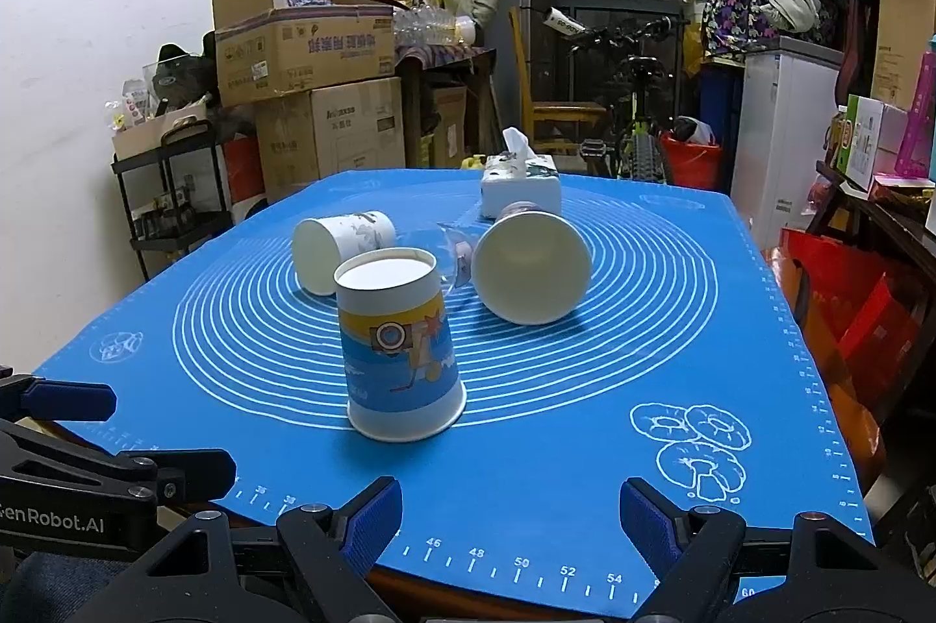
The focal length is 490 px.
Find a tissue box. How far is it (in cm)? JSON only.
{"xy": [506, 180], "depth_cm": 51.5}
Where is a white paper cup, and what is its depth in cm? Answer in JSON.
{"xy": [406, 389], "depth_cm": 23.8}
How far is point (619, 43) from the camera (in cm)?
134.6
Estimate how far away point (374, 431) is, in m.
0.251
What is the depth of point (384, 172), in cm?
78.4
